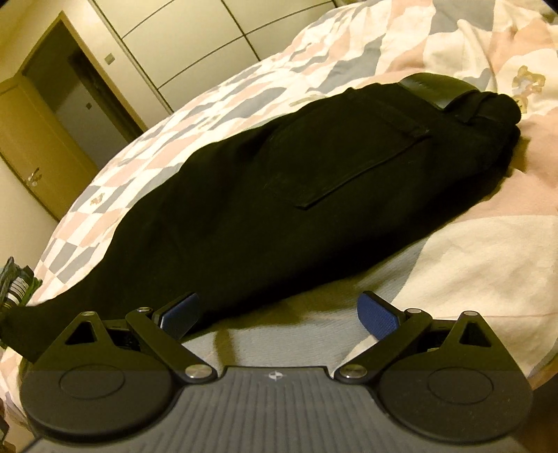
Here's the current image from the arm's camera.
<question>Please tell me the depth of the checked bedspread at column 471, row 251 as seen from the camera. Answer in cm. Format: JSON</question>
<answer>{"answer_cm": 12.2}</answer>
<question>Need depth of the spot at column 248, row 85 from the camera. Answer in cm. Format: JSON</question>
<answer>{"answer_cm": 75.0}</answer>
<question>Could you check if the spot at column 236, row 39 is closer to the camera than 77 cm? Format: JSON</question>
<answer>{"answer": false}</answer>
<question>Determine whether the spot at column 367, row 55 is positioned at a distance of less than 20 cm from the camera. Format: JSON</question>
<answer>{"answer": false}</answer>
<question>depth from camera for the spot at column 234, row 342
Answer in cm. Format: JSON</question>
<answer>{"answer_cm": 16.1}</answer>
<question>Of the two, the spot at column 235, row 12 and the spot at column 126, row 287, which is closest to the camera? Format: JSON</question>
<answer>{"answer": "spot at column 126, row 287"}</answer>
<question>What's the camera depth reading for the spot at column 181, row 247? Answer in cm. Format: JSON</question>
<answer>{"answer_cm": 23.0}</answer>
